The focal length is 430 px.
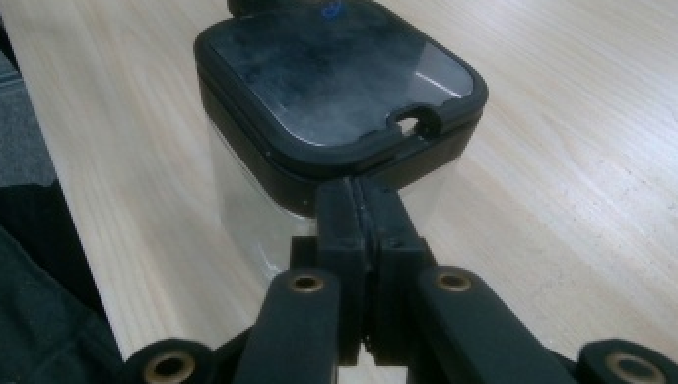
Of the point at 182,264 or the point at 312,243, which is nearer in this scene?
the point at 312,243

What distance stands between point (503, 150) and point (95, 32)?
0.872 ft

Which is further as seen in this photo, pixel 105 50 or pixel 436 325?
pixel 105 50

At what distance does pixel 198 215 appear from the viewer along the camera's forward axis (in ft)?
0.65

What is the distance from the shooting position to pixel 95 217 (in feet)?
0.62

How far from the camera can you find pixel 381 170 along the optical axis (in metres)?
0.10

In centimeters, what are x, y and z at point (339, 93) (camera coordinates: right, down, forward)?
(0.0, -2.8, 12.0)

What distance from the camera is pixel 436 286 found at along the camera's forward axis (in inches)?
2.84

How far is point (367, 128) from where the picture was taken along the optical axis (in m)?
0.11

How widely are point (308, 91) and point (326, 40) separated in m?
0.03

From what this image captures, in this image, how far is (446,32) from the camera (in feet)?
1.05

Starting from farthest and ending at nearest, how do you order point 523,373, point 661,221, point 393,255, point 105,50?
point 105,50 → point 661,221 → point 393,255 → point 523,373

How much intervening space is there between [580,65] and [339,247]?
0.31 metres

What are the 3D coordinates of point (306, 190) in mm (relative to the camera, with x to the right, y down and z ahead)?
(-8, 0, 98)

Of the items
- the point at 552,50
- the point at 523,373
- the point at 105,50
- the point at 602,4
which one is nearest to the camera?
the point at 523,373

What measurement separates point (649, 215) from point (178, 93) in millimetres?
266

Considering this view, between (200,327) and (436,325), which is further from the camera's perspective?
(200,327)

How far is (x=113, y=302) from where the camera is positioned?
166 mm

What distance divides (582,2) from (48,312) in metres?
0.46

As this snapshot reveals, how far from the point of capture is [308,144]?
0.351 feet

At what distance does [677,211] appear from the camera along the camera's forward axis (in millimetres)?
235

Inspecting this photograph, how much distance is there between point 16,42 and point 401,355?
0.985 ft

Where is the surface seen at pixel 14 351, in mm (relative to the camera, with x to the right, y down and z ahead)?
(-166, 82, 208)
